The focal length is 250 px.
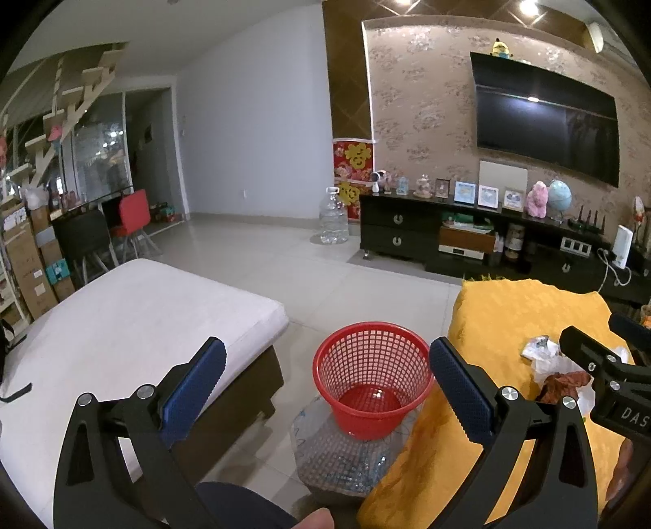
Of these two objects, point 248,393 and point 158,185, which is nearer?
point 248,393

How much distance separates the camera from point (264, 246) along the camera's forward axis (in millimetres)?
1996

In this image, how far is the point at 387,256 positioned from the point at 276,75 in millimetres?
1889

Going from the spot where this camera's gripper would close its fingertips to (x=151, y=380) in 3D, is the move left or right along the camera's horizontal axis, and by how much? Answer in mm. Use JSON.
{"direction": "left", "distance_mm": 299}

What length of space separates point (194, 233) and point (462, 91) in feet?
9.446

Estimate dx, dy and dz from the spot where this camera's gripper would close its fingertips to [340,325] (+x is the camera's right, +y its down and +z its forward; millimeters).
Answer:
(66, 205, 963)

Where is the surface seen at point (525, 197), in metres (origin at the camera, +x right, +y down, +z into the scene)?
(1.180, -0.435, 1.096)

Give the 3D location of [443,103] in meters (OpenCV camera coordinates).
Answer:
(0.806, -1.141, 1.301)

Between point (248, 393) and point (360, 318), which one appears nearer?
point (248, 393)

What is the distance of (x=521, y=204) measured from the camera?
1059 millimetres

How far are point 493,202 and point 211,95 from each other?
2.956 metres

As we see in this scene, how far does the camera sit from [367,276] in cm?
146.7

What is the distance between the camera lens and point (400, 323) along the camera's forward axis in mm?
1071

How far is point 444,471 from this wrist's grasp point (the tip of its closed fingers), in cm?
27.8

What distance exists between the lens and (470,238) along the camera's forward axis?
1.289 metres

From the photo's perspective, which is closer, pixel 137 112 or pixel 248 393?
pixel 248 393

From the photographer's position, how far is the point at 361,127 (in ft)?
5.397

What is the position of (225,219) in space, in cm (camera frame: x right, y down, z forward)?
(-122.3, -62.3, 286.2)

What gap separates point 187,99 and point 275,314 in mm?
3376

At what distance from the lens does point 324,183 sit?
204.8cm

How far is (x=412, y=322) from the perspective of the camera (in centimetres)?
107.0

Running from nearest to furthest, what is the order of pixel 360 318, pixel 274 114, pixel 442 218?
1. pixel 360 318
2. pixel 442 218
3. pixel 274 114

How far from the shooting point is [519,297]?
51.7 centimetres

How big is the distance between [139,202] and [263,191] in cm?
124.3

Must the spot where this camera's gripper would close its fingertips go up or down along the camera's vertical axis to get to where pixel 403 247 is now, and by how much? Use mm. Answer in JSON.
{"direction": "up", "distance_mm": 179}

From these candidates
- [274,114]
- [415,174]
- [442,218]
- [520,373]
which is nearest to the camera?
[520,373]

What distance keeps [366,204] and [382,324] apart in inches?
44.39
